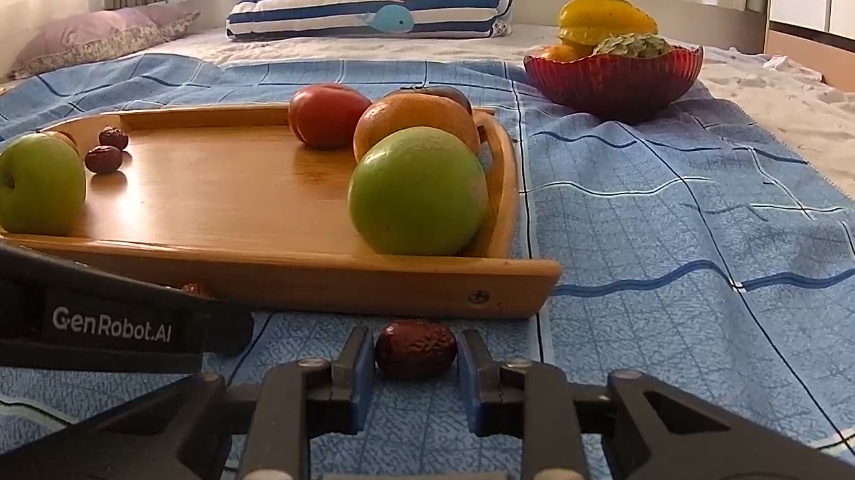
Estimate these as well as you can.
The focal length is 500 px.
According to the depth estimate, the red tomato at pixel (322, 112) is 339 mm from the camera.
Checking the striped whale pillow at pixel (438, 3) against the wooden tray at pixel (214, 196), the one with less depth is the wooden tray.
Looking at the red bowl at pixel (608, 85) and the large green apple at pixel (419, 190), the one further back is the red bowl.
